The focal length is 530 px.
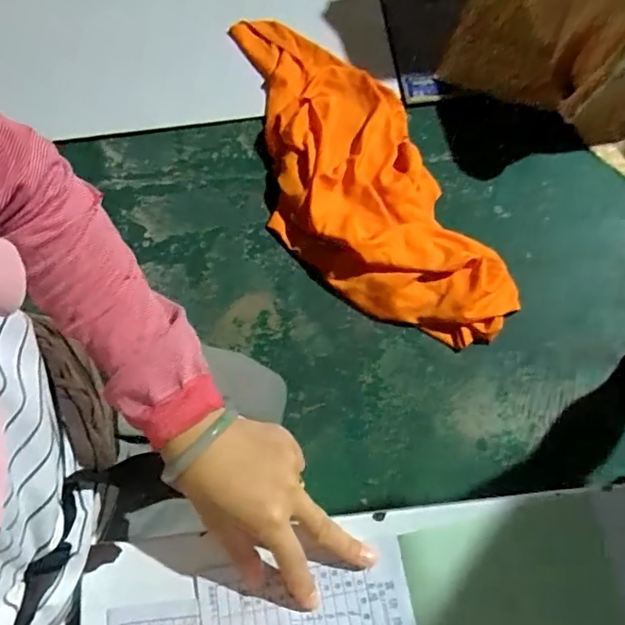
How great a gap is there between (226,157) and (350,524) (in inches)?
49.10

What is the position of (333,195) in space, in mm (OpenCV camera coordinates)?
(53, -296, 1322)

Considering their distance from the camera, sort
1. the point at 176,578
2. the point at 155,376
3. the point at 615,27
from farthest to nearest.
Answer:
the point at 615,27
the point at 176,578
the point at 155,376

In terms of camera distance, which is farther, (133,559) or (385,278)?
(385,278)

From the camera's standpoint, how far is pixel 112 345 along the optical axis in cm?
35.0

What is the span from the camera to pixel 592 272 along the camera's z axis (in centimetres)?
133.4

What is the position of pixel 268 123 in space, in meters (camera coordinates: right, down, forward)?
(-0.124, -0.532, 1.460)

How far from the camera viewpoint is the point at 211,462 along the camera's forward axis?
34.9cm

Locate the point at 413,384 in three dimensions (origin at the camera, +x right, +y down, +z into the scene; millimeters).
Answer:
(239, 170, 1267)

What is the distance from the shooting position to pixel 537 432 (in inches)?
49.83

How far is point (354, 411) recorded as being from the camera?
1.263 metres

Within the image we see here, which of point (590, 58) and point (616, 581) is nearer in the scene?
point (616, 581)

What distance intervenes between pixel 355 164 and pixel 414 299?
1.226 ft

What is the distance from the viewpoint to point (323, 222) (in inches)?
51.41

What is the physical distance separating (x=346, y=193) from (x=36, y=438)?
1180mm

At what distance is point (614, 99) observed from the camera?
1.355 meters

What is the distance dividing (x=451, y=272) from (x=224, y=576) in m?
1.011

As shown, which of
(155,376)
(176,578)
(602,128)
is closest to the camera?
(155,376)

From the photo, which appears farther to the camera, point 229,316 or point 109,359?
point 229,316

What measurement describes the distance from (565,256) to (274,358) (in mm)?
785

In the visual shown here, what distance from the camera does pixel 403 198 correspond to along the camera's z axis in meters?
1.323

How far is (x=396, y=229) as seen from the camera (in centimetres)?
127.8

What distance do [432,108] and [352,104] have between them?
0.230 metres
